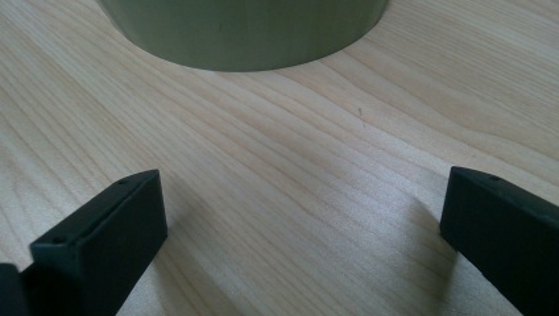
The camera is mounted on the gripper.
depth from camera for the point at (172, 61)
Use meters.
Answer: 0.130 m.
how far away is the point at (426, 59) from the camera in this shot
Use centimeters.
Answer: 13.2 cm.
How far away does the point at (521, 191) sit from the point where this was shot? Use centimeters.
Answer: 6.7 cm.
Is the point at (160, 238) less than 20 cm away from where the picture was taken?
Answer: Yep.
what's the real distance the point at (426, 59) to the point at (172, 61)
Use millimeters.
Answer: 117 mm.
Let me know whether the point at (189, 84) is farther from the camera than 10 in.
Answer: Nope.
